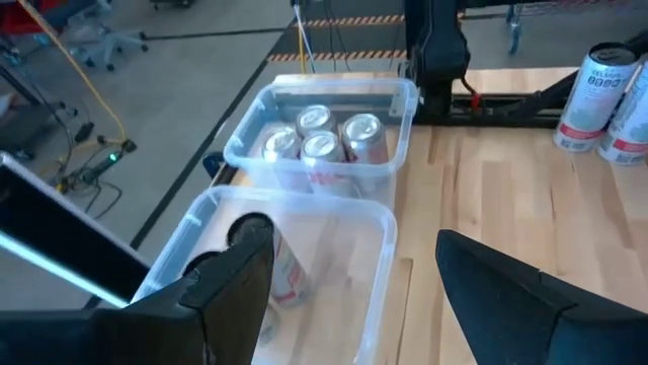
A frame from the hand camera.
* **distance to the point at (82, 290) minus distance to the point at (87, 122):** -1.11 m.
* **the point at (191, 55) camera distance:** 3.16 m.
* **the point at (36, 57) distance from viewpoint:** 3.96 m.
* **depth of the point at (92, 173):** 2.24 m.
